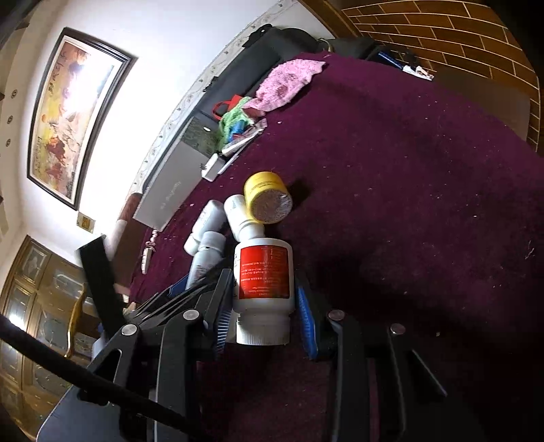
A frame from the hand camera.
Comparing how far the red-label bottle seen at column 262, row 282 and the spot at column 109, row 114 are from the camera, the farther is the spot at column 109, row 114.
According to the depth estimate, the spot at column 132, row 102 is 1.255 metres from the camera.
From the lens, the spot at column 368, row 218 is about 0.129 metres away.
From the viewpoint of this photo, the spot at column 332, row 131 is 0.197 metres away.
